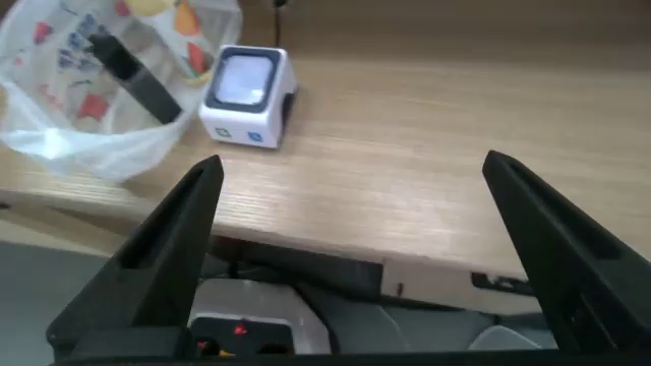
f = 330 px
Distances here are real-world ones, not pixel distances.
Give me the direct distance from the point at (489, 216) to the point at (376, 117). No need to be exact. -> 186 millimeters or so.
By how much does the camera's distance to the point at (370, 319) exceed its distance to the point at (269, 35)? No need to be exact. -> 496 millimeters behind.
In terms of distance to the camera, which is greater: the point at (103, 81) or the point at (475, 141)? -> The point at (103, 81) is the farther one.
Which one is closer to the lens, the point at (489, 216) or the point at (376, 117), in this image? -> The closer one is the point at (489, 216).
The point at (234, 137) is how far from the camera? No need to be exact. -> Approximately 438 millimeters.
